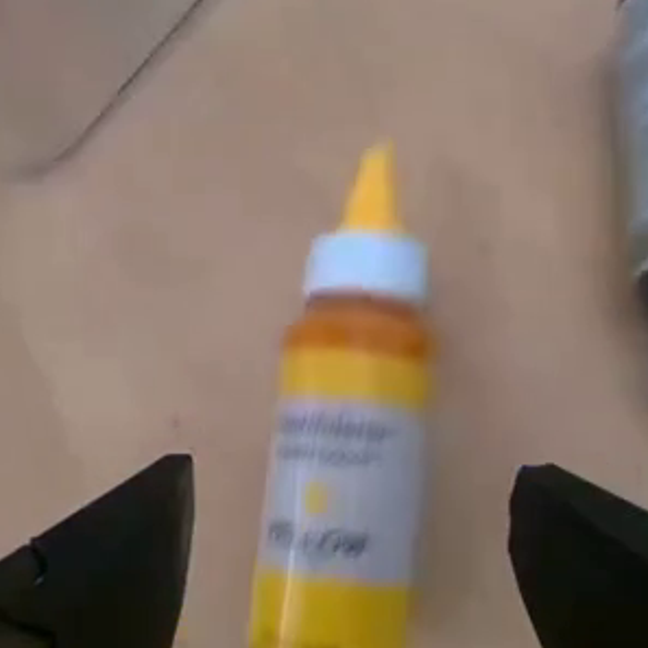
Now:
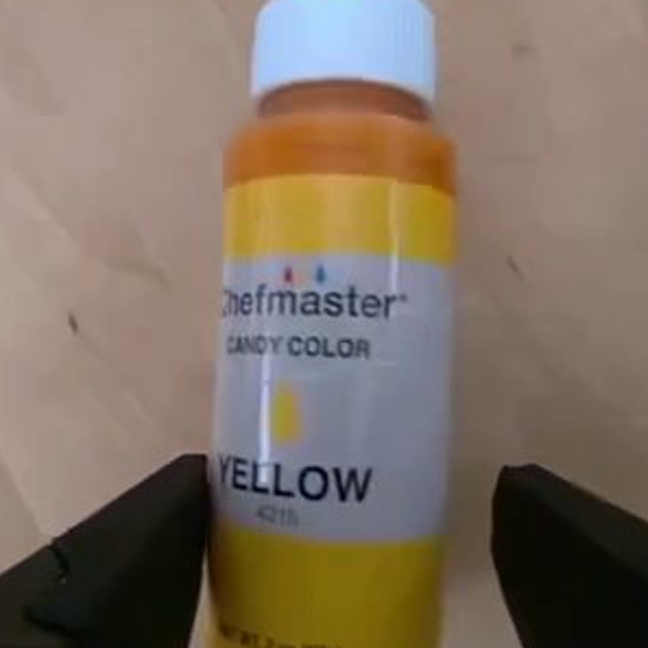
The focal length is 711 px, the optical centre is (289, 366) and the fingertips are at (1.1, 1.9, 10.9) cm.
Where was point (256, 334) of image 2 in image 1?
[299, 447]
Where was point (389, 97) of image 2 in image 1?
[389, 308]
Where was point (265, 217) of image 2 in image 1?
[308, 373]
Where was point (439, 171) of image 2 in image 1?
[419, 352]
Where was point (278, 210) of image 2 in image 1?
[317, 370]
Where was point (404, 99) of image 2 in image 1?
[399, 309]
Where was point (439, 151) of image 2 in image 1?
[419, 341]
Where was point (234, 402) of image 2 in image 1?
[281, 489]
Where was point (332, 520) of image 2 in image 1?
[340, 567]
